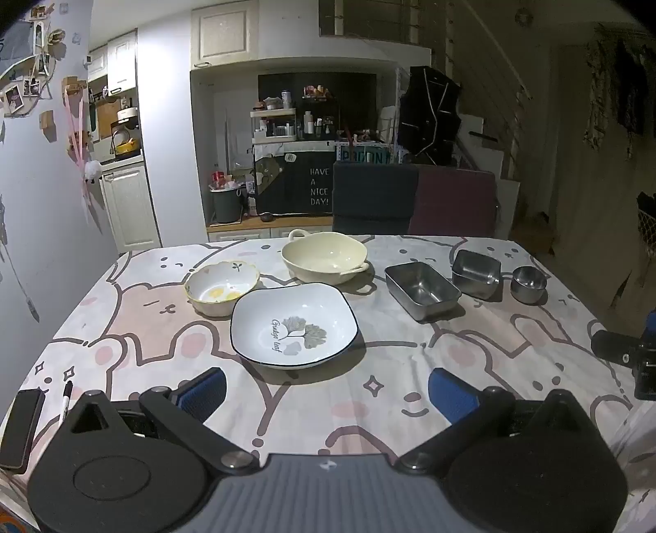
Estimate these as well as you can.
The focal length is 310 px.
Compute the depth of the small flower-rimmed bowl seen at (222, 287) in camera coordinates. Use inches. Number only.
23.6
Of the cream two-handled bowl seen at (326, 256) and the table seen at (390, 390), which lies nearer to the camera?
table
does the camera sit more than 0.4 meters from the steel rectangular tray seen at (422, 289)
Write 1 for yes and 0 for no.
1
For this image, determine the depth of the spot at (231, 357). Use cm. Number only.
44.8
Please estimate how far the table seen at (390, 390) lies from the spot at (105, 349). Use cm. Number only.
48.6
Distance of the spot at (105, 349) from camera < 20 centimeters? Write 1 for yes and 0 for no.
0
